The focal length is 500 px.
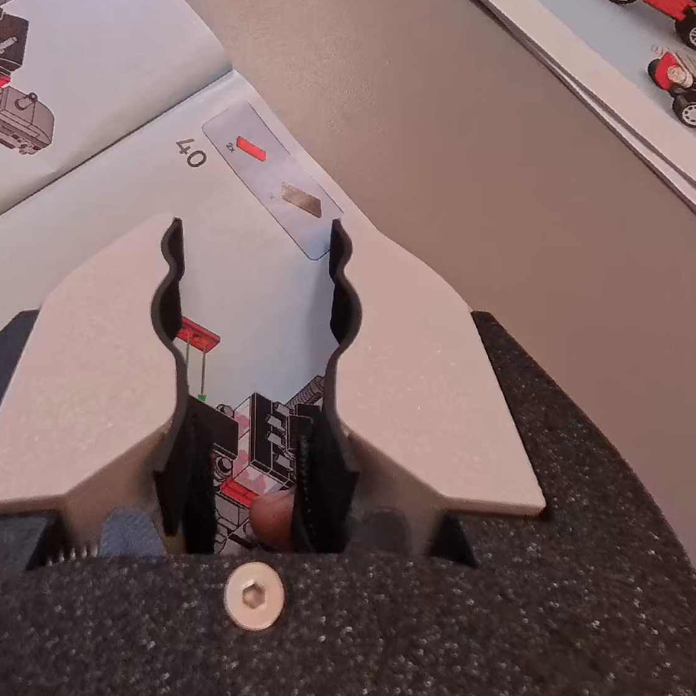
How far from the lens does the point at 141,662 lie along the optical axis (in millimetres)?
49

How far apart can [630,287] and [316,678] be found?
162mm

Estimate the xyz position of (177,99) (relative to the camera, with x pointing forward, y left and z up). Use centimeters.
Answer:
(14.0, 5.5, 7.9)

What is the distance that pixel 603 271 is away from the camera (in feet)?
0.570

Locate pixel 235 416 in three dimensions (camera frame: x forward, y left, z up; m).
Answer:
(0.137, 0.032, -0.017)

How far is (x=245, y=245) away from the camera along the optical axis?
0.464 ft

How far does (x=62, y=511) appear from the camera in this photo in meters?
0.062

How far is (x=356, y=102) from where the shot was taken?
0.157 m

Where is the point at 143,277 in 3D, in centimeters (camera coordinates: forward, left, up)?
(9.4, 4.2, 1.5)

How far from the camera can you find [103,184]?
5.15 inches

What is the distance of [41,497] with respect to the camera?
61 mm

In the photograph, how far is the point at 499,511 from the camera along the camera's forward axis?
72mm

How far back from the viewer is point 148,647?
1.97 inches
